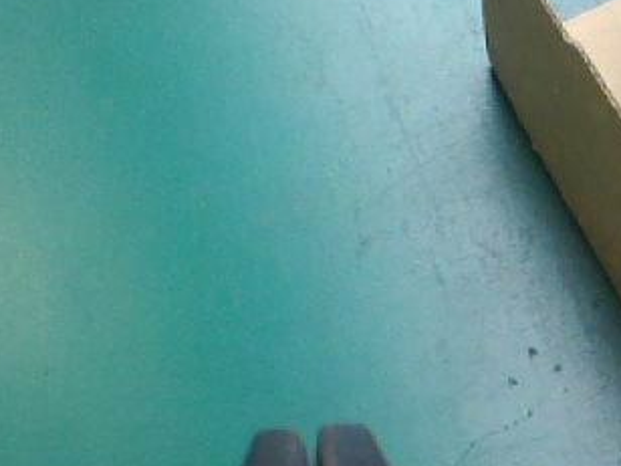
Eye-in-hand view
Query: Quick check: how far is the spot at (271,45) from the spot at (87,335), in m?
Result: 0.151 metres.
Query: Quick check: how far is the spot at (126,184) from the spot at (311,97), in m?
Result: 0.089 metres.
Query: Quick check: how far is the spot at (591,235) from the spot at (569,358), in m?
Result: 0.047 metres.
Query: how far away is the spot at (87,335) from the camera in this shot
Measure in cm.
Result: 41.2 centimetres.
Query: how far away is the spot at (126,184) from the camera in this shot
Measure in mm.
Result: 435 millimetres.
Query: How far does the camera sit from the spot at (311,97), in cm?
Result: 43.3 centimetres.
